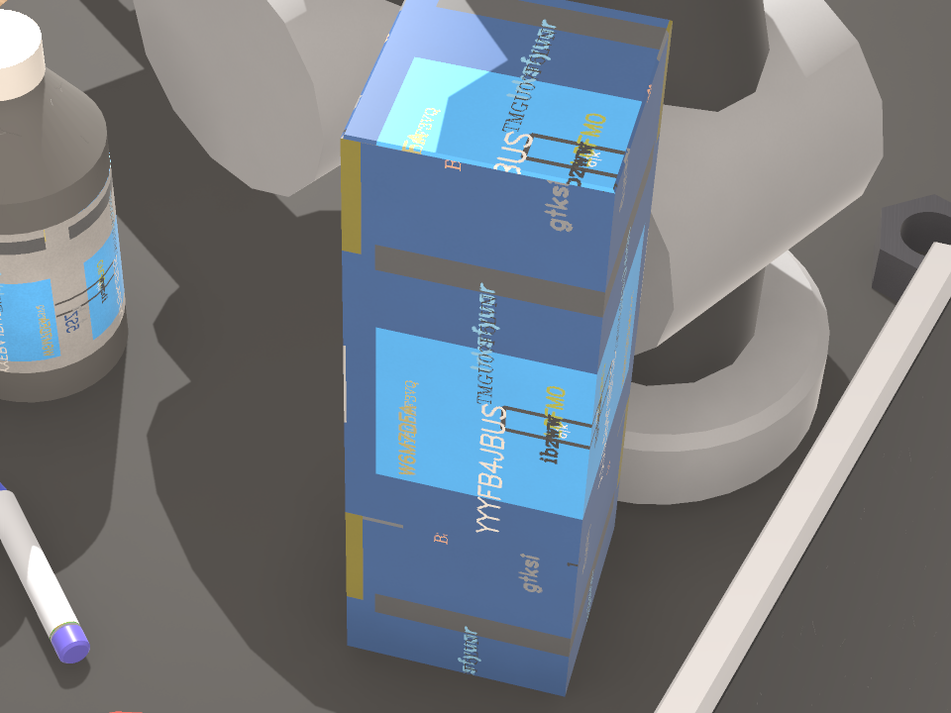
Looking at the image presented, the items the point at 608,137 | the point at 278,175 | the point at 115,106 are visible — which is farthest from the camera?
the point at 115,106

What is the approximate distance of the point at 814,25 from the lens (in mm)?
751

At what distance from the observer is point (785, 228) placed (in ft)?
2.458

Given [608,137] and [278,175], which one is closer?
[608,137]

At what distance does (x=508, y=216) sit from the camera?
60.9 cm

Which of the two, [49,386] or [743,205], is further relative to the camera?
[49,386]

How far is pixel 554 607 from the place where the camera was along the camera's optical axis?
28.33 inches

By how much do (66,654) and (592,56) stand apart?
0.263 m

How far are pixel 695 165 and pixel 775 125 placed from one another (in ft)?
0.114

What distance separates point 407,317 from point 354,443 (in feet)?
0.193

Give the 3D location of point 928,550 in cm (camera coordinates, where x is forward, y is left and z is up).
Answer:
(63.2, -12.0, -5.1)

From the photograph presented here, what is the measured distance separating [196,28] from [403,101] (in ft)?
0.593

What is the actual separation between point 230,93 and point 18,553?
16.5cm

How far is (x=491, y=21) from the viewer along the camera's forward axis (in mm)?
638

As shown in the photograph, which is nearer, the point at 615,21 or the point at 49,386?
the point at 615,21

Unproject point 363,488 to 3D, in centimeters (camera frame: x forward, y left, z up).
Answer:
(70.3, 3.3, -3.9)

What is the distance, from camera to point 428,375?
0.660m

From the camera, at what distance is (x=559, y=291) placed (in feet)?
2.046

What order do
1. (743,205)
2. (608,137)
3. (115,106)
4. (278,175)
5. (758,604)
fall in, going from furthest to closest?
(115,106)
(278,175)
(743,205)
(608,137)
(758,604)

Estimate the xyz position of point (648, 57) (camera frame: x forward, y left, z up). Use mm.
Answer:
(630, -46, 79)

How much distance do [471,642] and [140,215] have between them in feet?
0.799

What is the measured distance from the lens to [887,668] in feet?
2.044

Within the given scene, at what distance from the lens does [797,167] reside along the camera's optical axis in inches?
29.18
